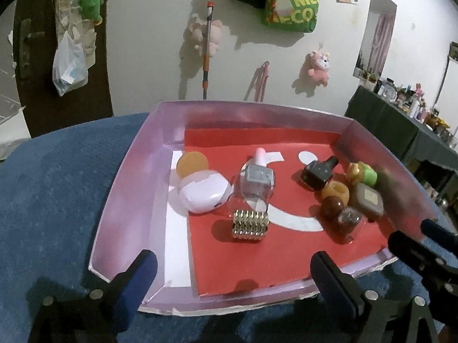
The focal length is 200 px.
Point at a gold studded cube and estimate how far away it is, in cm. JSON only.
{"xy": [250, 224], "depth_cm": 16.4}
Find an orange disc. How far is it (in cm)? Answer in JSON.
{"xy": [192, 165], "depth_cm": 20.2}
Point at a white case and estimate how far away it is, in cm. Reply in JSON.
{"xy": [204, 192], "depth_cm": 18.4}
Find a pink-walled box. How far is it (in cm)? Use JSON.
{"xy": [129, 192], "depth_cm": 14.0}
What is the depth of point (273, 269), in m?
0.159
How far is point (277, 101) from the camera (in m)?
1.272
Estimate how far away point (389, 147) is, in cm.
93.8
